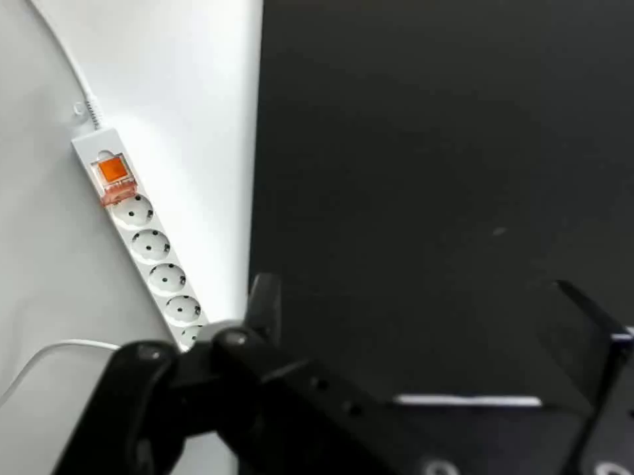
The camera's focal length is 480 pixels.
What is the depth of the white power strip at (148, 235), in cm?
49.1
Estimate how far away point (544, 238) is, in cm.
65.7
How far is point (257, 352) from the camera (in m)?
0.110
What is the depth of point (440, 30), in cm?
52.9
